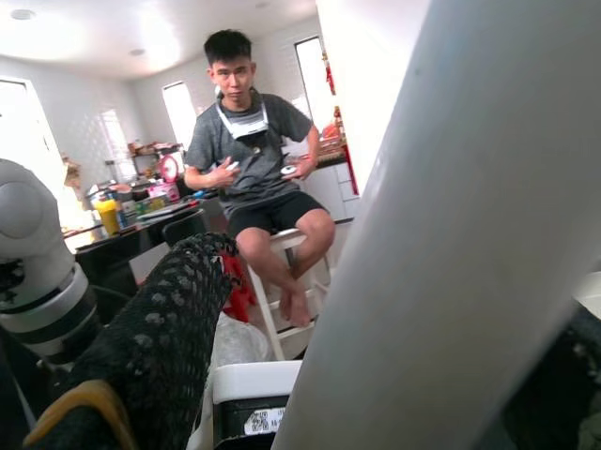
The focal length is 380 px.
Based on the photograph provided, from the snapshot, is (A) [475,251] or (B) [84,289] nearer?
(A) [475,251]

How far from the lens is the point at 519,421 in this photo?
0.070m

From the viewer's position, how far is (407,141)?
0.054 metres

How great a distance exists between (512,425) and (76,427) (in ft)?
0.256

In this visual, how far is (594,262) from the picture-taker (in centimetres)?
5.1

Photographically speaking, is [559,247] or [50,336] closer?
[559,247]

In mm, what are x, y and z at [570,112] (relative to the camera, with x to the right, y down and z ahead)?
(32, -13, 45)

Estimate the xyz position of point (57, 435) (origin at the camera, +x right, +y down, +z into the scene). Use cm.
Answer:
(-3.9, 3.5, 6.2)

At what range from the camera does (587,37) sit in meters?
0.044

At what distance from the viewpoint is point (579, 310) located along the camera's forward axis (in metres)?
0.063

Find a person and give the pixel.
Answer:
[254, 187]

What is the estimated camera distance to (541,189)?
47 millimetres

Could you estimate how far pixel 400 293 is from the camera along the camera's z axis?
0.053m

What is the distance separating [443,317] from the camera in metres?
0.052

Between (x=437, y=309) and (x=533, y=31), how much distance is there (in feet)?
0.120

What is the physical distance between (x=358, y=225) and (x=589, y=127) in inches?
1.27

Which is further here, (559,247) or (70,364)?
(70,364)
